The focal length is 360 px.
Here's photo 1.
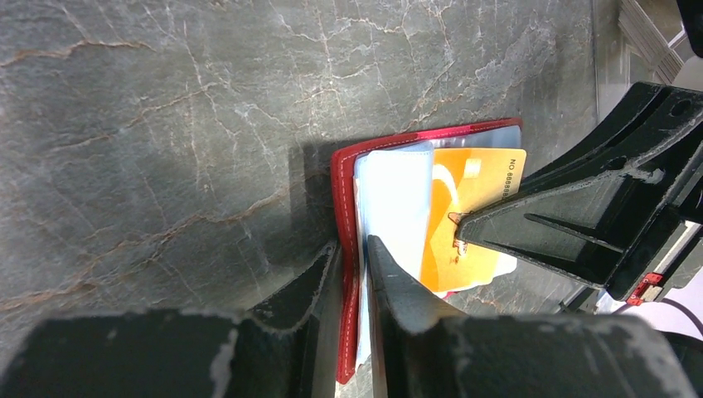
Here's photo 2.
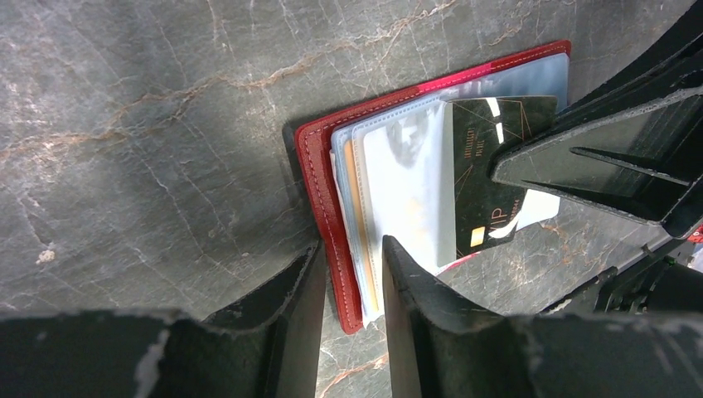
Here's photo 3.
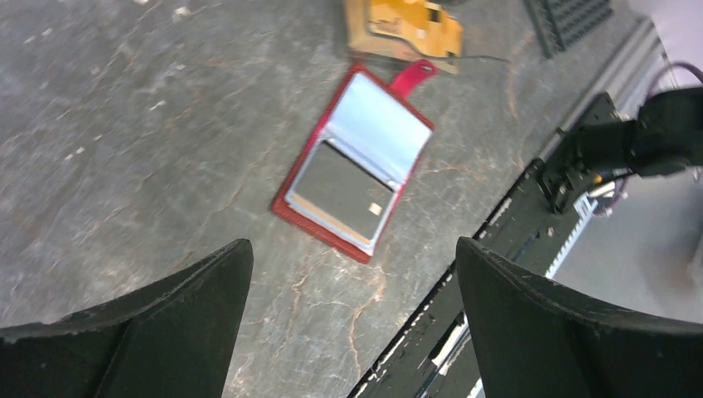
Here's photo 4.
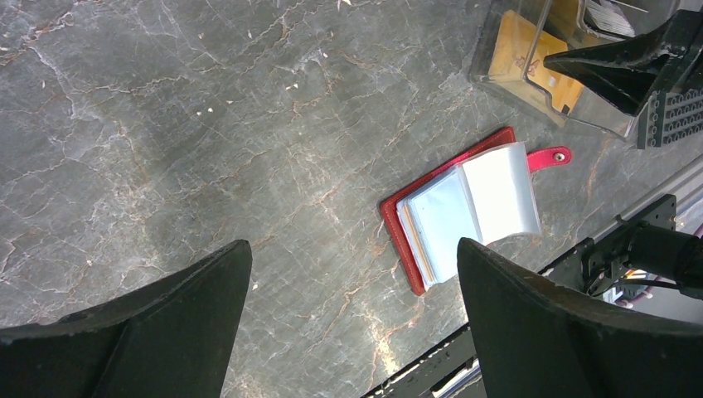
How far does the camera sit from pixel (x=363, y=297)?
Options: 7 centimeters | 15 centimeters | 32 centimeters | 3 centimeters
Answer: 32 centimeters
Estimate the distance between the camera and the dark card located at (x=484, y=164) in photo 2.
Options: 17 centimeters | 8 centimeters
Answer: 17 centimeters
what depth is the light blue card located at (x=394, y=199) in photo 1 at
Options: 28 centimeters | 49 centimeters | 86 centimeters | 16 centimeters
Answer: 16 centimeters
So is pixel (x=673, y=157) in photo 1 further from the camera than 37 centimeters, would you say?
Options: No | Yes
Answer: No
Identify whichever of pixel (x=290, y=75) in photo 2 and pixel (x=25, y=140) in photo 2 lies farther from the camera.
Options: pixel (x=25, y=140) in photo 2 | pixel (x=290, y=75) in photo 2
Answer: pixel (x=290, y=75) in photo 2
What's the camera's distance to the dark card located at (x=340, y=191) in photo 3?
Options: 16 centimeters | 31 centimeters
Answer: 31 centimeters
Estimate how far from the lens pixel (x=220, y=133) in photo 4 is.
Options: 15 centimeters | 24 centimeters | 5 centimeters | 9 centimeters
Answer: 24 centimeters
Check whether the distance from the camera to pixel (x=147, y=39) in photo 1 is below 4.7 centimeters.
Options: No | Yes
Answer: No
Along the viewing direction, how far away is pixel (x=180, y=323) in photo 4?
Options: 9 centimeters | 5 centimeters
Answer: 9 centimeters
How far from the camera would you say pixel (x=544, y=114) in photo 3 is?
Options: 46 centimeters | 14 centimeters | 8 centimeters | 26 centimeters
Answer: 46 centimeters
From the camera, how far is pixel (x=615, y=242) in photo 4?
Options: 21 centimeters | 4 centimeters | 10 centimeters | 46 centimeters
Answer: 46 centimeters
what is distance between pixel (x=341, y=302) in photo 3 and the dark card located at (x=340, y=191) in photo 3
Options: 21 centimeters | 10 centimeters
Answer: 10 centimeters
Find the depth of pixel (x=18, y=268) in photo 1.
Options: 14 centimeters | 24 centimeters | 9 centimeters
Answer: 9 centimeters
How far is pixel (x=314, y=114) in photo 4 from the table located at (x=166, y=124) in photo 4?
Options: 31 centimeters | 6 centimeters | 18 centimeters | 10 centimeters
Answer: 10 centimeters
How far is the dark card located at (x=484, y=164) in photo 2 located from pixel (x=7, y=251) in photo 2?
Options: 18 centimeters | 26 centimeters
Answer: 18 centimeters
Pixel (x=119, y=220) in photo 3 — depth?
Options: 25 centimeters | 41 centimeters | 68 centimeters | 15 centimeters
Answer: 25 centimeters
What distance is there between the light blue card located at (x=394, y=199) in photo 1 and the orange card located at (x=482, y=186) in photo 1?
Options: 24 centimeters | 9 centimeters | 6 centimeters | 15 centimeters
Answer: 6 centimeters
